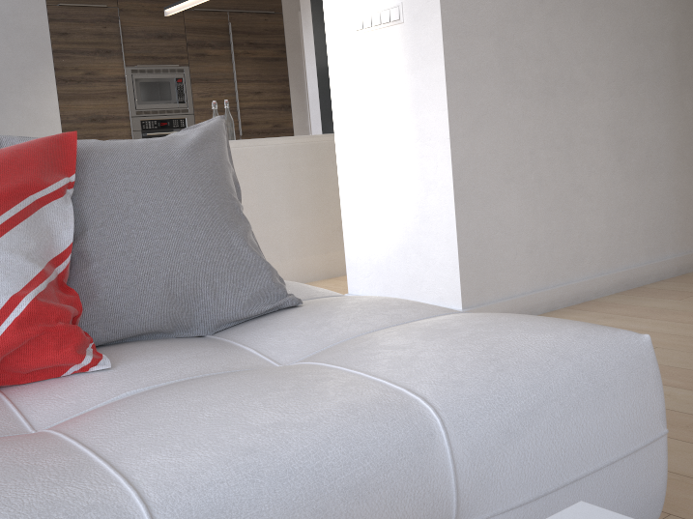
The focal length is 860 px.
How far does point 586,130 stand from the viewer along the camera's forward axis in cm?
371

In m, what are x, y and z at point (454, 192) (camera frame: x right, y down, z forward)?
(0.42, -0.26, 3.27)

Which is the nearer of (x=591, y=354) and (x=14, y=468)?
(x=14, y=468)

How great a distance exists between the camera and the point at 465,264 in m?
3.32

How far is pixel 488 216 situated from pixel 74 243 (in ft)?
6.88

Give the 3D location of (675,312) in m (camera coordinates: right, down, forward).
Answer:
(1.32, 0.21, 3.37)

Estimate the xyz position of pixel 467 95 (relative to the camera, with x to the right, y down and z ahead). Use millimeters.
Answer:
(467, -634, 3278)

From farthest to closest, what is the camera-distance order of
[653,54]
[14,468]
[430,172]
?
[653,54] > [430,172] > [14,468]

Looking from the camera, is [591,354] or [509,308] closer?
[591,354]

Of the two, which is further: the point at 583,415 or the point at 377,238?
the point at 377,238

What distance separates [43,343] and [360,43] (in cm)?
249

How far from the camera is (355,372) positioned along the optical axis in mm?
1296

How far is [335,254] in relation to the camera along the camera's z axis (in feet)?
16.8

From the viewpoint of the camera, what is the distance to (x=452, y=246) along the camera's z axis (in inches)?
130

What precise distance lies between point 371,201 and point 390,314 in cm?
203

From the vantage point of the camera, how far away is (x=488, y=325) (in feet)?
4.81

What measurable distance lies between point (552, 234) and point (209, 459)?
2826mm

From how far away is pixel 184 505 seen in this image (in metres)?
0.94

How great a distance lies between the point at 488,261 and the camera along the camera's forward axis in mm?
3394

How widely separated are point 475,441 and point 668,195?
3292 mm

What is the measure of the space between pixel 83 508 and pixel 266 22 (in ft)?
25.4

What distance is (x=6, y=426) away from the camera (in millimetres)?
1247

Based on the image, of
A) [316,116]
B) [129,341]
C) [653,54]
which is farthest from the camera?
[316,116]
